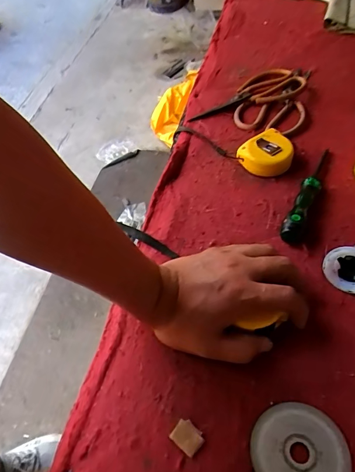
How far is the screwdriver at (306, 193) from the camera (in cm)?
47.6
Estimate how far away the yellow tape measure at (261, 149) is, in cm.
52.9
